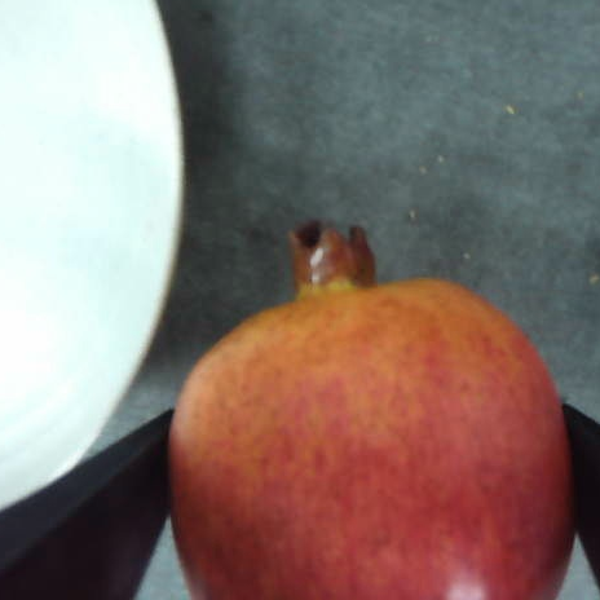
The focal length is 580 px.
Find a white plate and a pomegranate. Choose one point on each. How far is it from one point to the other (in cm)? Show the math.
White plate: at (47, 238), depth ≈ 14.2 cm
Pomegranate: at (370, 433), depth ≈ 8.0 cm
Offset across the image ≈ 8.4 cm
Depth offset = 14.2 - 8.0 = 6.2 cm
Straight-line distance = sqrt(offset across the image^2 + depth offset^2) = sqrt(8.4^2 + 6.2^2) = 10.4 cm
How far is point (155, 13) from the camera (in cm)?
11.6
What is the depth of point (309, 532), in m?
0.078
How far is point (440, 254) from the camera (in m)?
0.143
